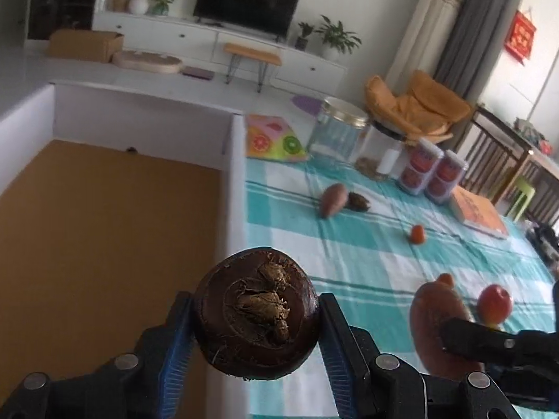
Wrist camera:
Reading across the image the way English is read, which one comes earlier, the dark fruit at pixel x=256, y=304 or the red apple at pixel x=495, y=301? -> the dark fruit
In 'from the camera, the red apple is on the ___ of the dark fruit at pixel x=256, y=304', which option is correct, left or right? -> right
